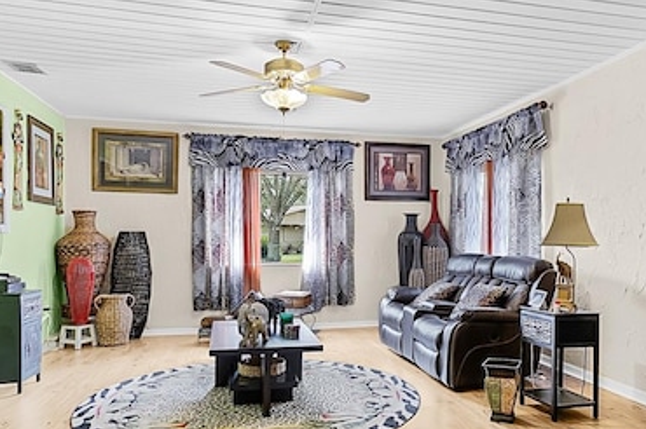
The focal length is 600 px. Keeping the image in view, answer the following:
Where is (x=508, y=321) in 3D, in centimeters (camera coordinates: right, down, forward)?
(143, 82, 446)

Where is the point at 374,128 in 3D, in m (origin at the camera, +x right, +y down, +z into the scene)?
(0.65, -1.05, 7.42)

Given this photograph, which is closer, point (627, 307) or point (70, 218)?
point (627, 307)

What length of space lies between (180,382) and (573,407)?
2.96 m

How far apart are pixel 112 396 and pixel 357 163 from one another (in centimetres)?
426

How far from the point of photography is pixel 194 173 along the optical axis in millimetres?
7364

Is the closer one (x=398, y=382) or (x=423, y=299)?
(x=398, y=382)

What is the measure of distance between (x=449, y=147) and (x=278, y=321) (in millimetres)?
3756

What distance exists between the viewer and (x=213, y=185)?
24.1 feet

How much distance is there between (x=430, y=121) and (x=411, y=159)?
3.32 ft

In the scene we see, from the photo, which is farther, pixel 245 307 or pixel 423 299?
pixel 423 299

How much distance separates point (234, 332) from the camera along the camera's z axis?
15.2 feet

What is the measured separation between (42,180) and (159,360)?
6.93 feet

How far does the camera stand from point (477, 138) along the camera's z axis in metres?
6.50

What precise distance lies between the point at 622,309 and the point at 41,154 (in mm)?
5465

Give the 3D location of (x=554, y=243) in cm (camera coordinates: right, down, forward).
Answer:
(161, 20, 403)

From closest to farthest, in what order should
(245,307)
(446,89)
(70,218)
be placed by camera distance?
(245,307)
(446,89)
(70,218)

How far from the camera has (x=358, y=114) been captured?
6632 millimetres

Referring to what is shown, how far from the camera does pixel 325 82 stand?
5422 millimetres

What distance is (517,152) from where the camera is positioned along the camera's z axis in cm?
565

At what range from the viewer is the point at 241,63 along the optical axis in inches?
190

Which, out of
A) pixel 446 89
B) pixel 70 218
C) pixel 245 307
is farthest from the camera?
pixel 70 218

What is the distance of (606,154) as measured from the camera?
4.41 meters
